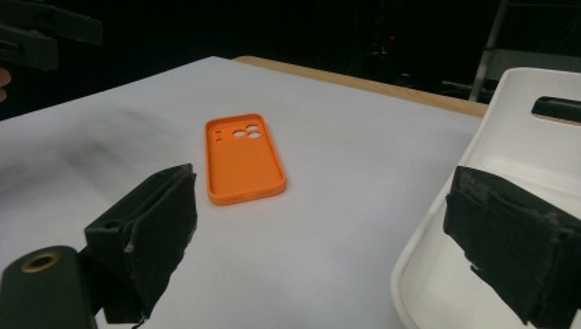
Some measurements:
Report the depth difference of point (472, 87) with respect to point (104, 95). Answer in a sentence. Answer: My estimate is 100.4 cm.
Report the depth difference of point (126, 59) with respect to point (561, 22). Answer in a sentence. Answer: My estimate is -32.3 cm.
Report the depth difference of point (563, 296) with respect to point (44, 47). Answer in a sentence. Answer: My estimate is -15.2 cm.
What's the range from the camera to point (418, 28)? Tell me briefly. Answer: Around 170.7 cm.
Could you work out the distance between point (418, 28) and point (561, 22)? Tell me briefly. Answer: ~62.3 cm
